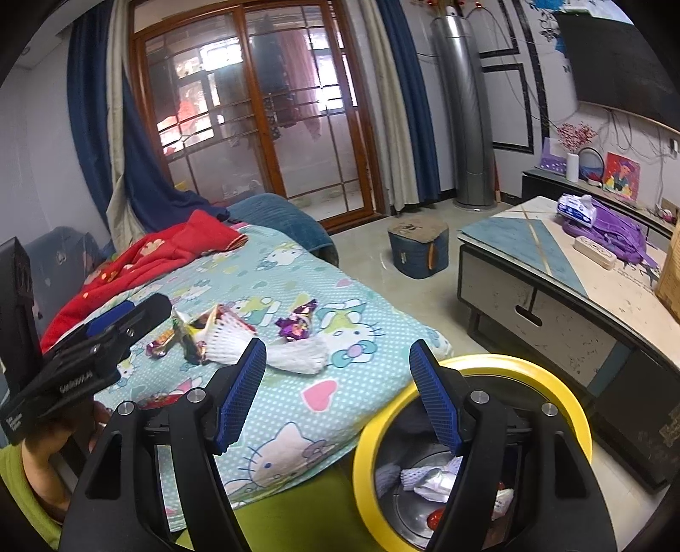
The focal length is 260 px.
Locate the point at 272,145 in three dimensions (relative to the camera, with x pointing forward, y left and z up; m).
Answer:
(1.688, 0.476, 0.971)

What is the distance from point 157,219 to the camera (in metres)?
1.224

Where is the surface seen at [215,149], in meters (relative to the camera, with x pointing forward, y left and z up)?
(1.572, 0.880, 0.934)

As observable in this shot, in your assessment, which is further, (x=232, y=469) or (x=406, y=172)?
(x=406, y=172)

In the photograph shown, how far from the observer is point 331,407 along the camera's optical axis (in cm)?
22.2

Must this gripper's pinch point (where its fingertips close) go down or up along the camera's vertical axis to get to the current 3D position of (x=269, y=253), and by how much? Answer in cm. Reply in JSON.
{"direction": "up", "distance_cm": 9.1}

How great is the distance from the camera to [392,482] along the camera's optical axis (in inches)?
13.31

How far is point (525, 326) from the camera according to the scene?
629 millimetres

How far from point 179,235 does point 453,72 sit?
2.261 m

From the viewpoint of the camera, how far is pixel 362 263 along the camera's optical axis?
5.256ft

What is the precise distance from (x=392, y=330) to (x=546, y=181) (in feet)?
5.696

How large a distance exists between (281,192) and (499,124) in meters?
1.969

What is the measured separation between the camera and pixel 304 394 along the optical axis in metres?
0.233

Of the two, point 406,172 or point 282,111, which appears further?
point 406,172

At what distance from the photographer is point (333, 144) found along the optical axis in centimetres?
192.9

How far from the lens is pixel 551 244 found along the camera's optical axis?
1.980 feet

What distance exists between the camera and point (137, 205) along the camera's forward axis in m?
1.096

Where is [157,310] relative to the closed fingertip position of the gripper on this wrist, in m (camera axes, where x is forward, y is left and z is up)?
(0.008, 0.116, 0.016)

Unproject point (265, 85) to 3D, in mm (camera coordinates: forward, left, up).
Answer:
(1495, 537, 1443)

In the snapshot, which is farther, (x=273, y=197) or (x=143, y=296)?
(x=273, y=197)

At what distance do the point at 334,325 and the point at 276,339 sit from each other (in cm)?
7.7

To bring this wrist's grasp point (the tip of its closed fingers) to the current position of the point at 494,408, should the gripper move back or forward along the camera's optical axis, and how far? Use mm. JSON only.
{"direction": "back", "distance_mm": 64}

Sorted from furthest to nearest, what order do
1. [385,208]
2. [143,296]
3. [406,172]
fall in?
[385,208], [406,172], [143,296]

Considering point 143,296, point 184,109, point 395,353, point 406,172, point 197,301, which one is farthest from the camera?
point 406,172

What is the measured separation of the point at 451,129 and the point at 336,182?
1.157 metres

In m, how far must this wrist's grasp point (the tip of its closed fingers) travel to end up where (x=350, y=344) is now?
0.157

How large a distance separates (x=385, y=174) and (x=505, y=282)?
1612 millimetres
